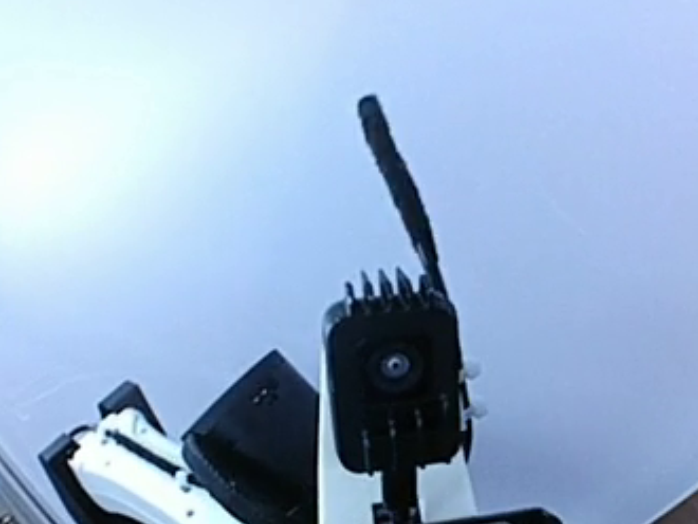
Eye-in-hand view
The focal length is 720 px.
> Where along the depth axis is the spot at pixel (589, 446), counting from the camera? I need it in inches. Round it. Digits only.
28
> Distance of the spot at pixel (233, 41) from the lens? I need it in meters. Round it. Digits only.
0.67
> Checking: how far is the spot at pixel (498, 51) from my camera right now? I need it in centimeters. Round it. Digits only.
66
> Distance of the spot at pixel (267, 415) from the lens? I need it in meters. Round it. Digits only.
0.27
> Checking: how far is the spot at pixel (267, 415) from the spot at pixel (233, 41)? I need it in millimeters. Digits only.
488
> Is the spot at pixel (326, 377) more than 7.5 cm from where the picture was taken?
yes
